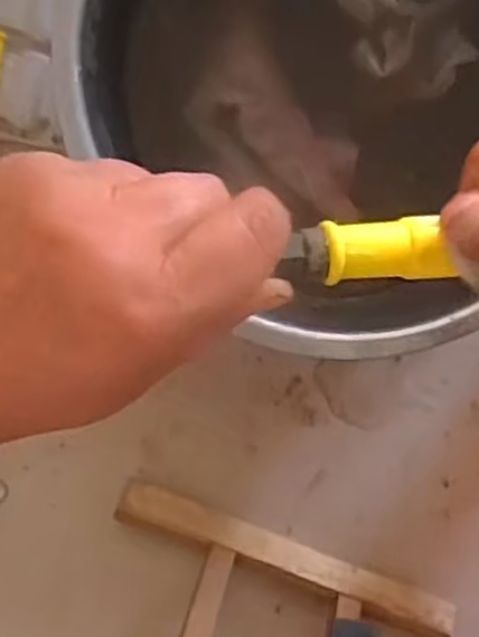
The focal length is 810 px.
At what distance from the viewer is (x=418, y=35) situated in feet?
2.05

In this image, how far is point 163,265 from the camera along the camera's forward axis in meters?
0.21

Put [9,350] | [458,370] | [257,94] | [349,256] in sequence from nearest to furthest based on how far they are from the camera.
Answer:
[9,350]
[349,256]
[257,94]
[458,370]

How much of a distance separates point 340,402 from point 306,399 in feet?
0.10

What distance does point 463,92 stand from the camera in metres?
0.74

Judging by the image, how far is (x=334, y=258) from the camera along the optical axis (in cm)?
24.7

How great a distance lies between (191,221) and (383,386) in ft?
1.64

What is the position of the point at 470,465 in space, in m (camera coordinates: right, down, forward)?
(0.204, 0.130, 0.703)

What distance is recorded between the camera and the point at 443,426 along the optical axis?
2.284 feet

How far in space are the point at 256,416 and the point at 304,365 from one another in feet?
0.20

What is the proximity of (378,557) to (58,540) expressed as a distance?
0.914 ft

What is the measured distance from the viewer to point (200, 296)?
214 millimetres

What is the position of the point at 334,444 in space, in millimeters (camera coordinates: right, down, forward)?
(83, 110, 705)

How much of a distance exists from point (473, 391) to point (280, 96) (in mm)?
299

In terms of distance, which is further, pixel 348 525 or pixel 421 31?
pixel 348 525

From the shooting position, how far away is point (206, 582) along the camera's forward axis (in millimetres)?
657

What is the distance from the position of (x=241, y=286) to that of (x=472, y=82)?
0.60m

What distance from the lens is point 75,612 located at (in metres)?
0.73

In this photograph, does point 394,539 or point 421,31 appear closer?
point 421,31

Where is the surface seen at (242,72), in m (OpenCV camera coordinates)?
(0.003, -0.189, 0.612)

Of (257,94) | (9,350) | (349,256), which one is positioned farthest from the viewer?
(257,94)

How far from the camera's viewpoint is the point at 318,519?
2.338ft
